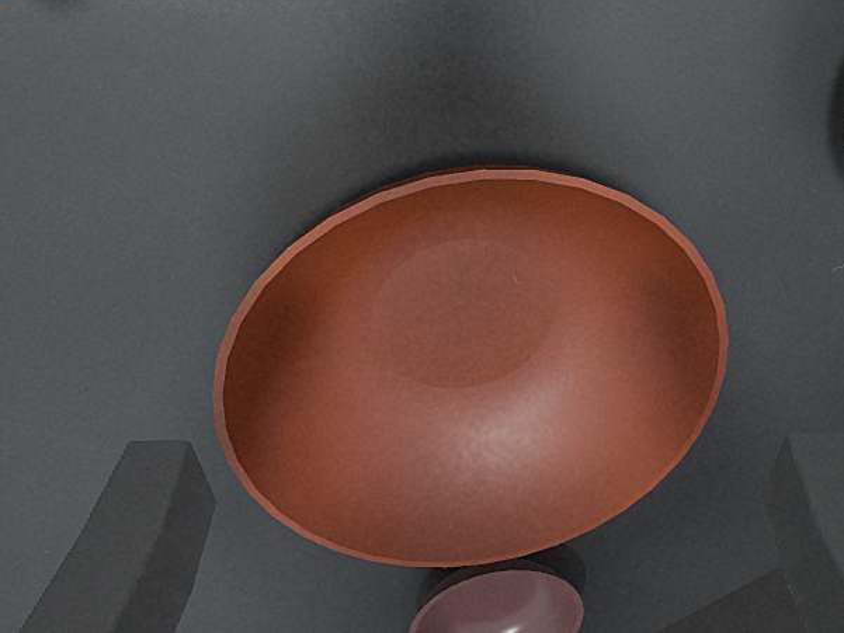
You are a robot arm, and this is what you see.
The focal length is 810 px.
In the direction the fingers point, how far is the bowl at (500, 601) ahead of the jaws? In metres, please. 0.110m.
Fingertips to the surface at (448, 271): how far? In metres, please. 0.167m.
remaining gripper advance to the bowl at (469, 367)? In metres, please. 0.134m.
Which direction, left or right, aligns the end effector with the surface at (86, 3)? Left.
